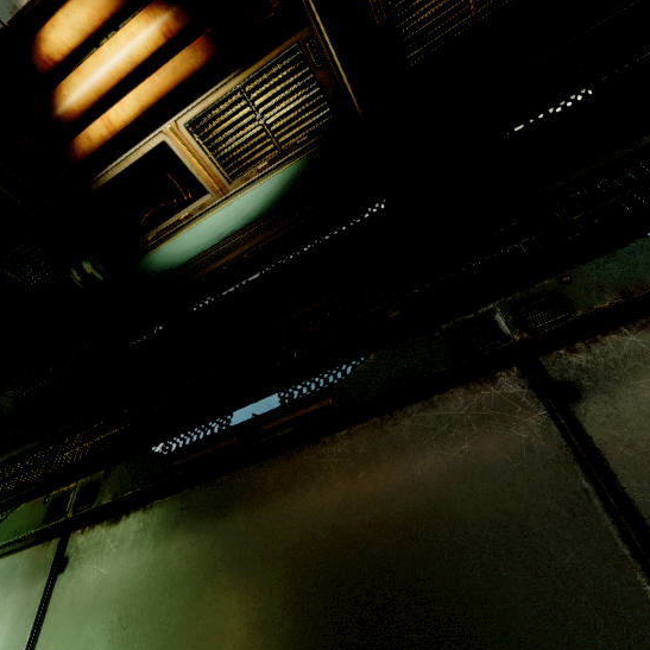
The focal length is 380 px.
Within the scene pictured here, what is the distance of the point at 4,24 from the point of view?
299 cm

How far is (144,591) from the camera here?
2.33 metres

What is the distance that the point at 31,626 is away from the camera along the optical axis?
260 cm

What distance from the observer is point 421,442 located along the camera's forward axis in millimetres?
2038

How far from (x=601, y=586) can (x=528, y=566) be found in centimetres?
24

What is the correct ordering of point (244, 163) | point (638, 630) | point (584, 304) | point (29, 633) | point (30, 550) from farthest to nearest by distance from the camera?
point (244, 163)
point (30, 550)
point (29, 633)
point (584, 304)
point (638, 630)

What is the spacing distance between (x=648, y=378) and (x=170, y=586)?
9.12 ft

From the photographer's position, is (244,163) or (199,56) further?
(244,163)

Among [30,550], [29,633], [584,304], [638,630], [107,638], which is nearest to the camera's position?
[638,630]

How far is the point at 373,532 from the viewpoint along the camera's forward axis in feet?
6.19

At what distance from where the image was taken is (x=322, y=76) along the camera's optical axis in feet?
11.6

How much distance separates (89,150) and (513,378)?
4.27 m

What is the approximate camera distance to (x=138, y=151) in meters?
3.77

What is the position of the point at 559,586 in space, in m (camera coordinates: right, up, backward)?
(0.89, -1.00, -1.45)

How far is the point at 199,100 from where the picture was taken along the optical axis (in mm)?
3577

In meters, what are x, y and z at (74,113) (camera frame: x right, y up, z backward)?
(-2.34, 1.97, -3.55)

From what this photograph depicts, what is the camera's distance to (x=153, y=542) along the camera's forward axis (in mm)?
2514

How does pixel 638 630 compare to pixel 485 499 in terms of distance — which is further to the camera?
pixel 485 499

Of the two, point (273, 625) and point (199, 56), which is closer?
point (273, 625)

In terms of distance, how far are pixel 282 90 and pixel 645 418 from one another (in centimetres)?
380

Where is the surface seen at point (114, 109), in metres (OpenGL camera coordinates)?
(-2.00, 2.03, -3.61)

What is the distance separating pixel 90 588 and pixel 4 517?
193 cm

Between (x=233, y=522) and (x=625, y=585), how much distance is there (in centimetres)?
191
